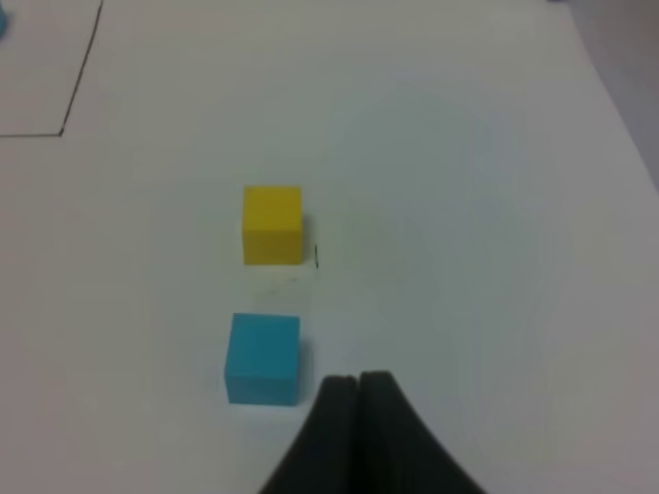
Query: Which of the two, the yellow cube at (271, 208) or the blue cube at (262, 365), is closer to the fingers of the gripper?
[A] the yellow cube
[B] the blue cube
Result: [B]
